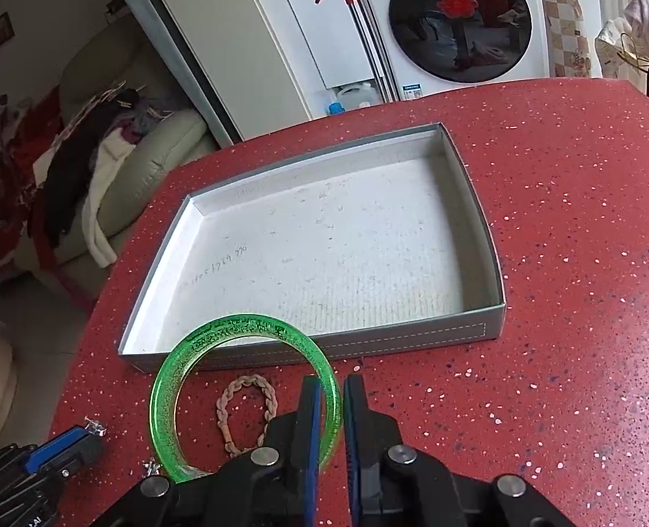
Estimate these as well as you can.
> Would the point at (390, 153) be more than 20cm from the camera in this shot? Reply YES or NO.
YES.
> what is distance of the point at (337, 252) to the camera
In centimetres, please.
28.5
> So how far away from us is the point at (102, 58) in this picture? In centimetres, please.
118.8
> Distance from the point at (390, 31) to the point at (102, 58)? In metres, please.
1.234
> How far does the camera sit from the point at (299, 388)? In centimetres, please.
22.2
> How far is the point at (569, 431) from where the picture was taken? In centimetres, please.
14.2
